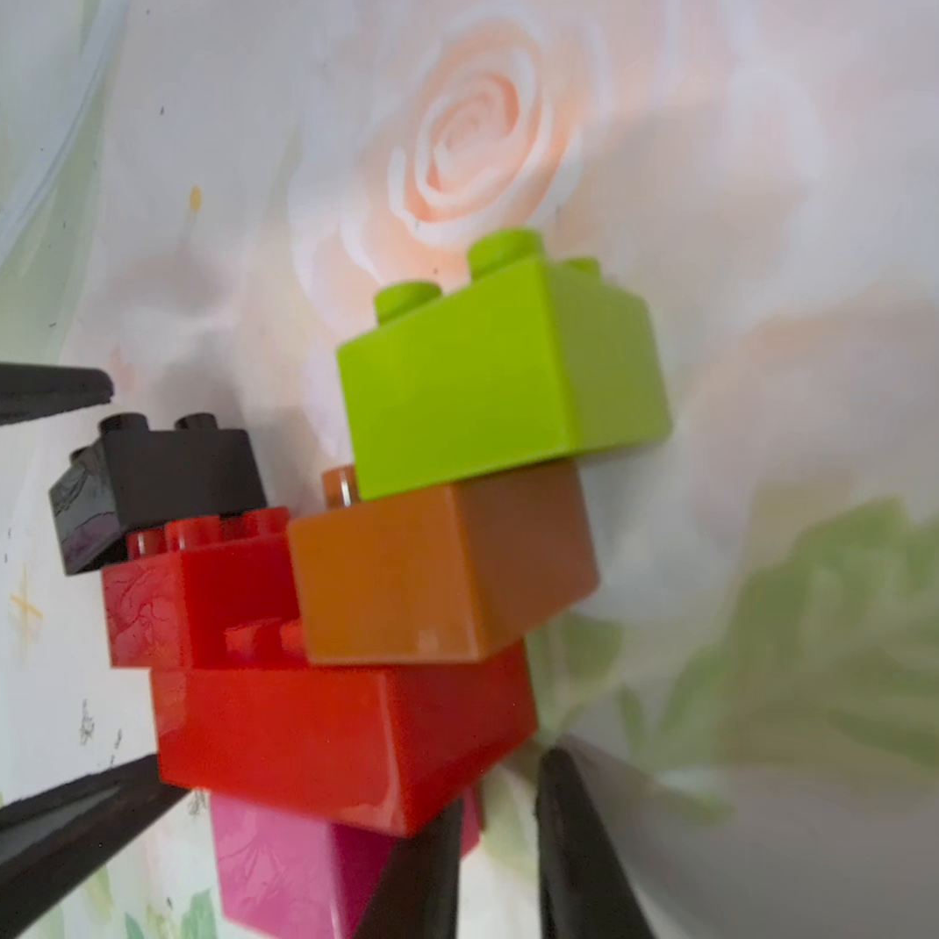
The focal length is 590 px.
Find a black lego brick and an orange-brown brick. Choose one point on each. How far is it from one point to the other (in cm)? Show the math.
Black lego brick: at (141, 480), depth ≈ 13.2 cm
Orange-brown brick: at (434, 571), depth ≈ 7.8 cm
Offset in the image plane ≈ 7.2 cm
Depth offset = 13.2 − 7.8 = 5.4 cm
Distance = √(offset in the image plane² + depth offset²) = √(7.2² + 5.4²) = 9.0 cm
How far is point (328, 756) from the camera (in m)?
0.09
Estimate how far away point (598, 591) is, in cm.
9.5
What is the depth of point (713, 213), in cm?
8.3
